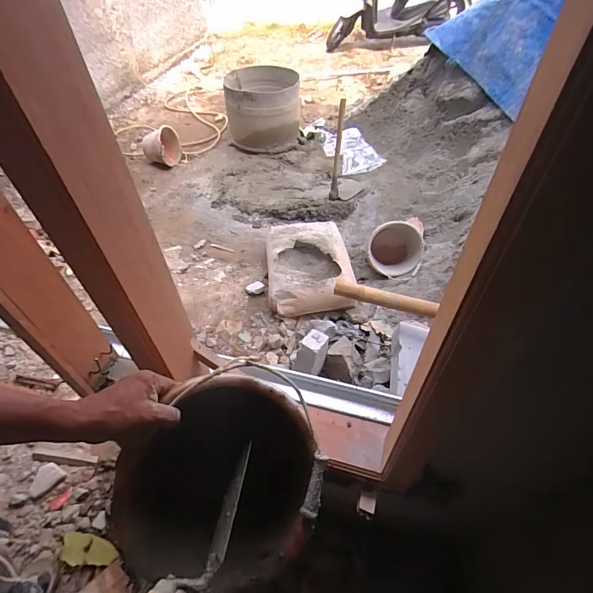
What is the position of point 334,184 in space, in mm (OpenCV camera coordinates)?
(270, -787, 2598)

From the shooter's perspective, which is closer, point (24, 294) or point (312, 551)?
point (24, 294)

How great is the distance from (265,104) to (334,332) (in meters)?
1.790

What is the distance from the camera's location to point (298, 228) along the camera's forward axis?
201.0 cm

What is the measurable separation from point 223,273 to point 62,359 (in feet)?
4.177

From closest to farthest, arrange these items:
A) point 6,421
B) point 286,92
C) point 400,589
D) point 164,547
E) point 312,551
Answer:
point 6,421
point 164,547
point 400,589
point 312,551
point 286,92

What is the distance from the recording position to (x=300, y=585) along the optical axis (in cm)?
98.2

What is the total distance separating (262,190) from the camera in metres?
2.717

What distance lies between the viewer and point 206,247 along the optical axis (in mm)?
2198

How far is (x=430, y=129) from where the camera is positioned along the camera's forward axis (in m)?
2.438

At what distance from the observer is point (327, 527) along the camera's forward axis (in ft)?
3.345

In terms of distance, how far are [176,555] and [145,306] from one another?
1.067 ft

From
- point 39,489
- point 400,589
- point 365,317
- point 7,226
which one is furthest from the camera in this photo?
point 365,317

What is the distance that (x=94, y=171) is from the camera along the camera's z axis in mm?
399

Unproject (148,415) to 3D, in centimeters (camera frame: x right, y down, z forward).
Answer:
(-17.1, 13.8, 42.8)

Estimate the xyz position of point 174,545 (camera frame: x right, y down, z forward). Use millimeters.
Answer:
(-157, 320, 475)

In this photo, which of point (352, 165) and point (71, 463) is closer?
point (71, 463)

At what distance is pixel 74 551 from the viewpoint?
1084 mm

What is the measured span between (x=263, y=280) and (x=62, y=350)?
4.208 ft

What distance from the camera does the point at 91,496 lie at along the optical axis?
3.937ft

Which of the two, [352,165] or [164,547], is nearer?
[164,547]

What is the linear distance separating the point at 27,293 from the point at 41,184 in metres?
0.349

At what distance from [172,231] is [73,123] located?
203.2cm
